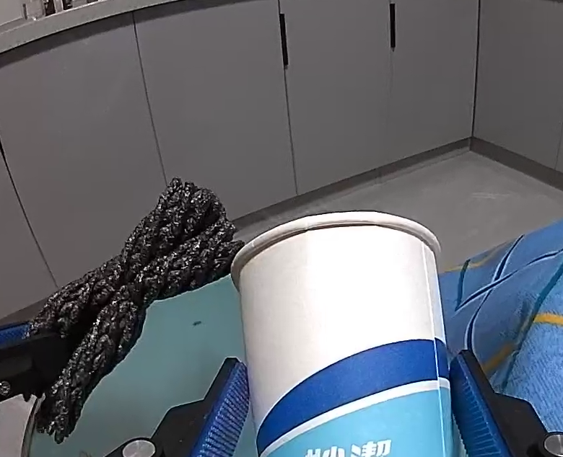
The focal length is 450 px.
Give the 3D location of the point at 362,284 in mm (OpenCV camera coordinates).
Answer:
(19, 13, 101)

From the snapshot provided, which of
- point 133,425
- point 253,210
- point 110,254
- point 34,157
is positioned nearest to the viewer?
point 133,425

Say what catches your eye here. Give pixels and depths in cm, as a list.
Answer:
- white-and-blue paper cup [351, 399]: 9.0 cm

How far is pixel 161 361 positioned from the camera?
0.905 feet

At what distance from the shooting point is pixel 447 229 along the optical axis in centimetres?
130.2

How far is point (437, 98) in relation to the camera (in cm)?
151.6

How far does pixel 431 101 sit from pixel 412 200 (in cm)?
38.4

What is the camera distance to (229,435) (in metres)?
0.097

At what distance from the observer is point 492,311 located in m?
0.254

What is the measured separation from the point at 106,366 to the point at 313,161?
1267 mm

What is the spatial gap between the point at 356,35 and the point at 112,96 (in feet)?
2.368

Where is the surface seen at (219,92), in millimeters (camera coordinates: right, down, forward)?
(-168, -356, 1131)

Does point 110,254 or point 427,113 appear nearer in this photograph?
point 110,254

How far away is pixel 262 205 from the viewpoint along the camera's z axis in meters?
1.373

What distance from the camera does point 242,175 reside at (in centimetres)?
128.7

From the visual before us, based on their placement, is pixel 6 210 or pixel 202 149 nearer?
pixel 6 210

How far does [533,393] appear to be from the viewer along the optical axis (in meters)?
0.152

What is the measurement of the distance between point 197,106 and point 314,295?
1095 millimetres
